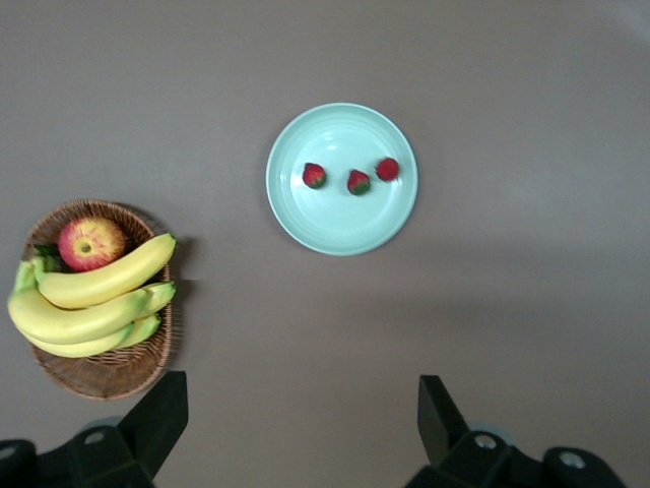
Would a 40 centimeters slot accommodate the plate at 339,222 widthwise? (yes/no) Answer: yes
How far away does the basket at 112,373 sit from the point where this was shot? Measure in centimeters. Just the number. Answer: 56.8
